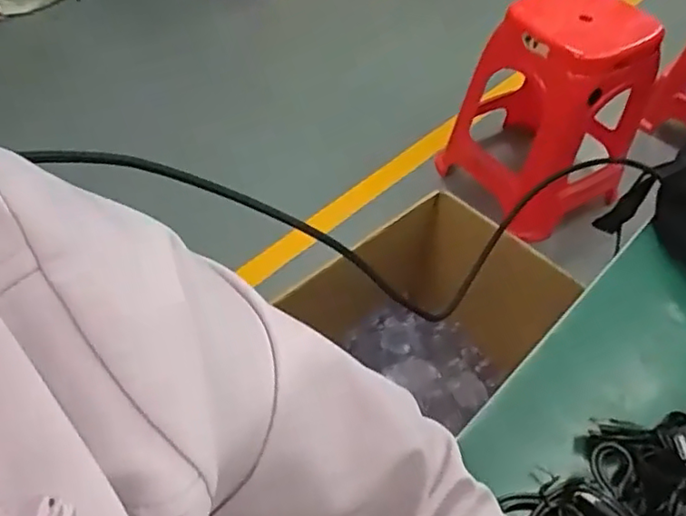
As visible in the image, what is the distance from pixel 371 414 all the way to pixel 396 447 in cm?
1.9

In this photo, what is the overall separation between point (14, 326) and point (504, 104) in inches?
70.93

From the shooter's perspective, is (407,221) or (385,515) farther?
(407,221)

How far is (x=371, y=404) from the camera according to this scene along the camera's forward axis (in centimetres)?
26.9

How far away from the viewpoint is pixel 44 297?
150 millimetres

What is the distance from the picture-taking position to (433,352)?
124.3cm

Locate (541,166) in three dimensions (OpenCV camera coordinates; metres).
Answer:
(0.483, -0.224, 1.515)

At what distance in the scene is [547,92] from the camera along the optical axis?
4.602 feet

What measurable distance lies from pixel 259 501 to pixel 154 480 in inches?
3.40

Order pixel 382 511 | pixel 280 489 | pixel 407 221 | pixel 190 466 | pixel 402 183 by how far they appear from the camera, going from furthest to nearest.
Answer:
1. pixel 402 183
2. pixel 407 221
3. pixel 382 511
4. pixel 280 489
5. pixel 190 466

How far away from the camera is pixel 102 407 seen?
153 mm

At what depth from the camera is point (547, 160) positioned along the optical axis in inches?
59.14

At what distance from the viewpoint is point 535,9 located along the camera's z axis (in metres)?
1.422

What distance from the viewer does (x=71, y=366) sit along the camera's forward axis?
15.1 cm

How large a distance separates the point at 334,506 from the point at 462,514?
7.4 cm

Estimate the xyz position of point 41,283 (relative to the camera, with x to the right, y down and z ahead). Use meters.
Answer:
(-0.076, 0.007, 0.149)

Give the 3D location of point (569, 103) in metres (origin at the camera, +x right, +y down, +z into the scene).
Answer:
(0.502, -0.345, 1.376)

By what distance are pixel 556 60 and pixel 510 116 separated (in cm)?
50.6

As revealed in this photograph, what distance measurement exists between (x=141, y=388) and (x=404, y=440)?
0.493ft

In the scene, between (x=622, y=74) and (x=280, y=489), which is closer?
(x=280, y=489)

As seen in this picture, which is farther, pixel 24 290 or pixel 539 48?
pixel 539 48

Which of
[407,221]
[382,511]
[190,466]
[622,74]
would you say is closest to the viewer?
[190,466]

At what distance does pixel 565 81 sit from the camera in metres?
1.347
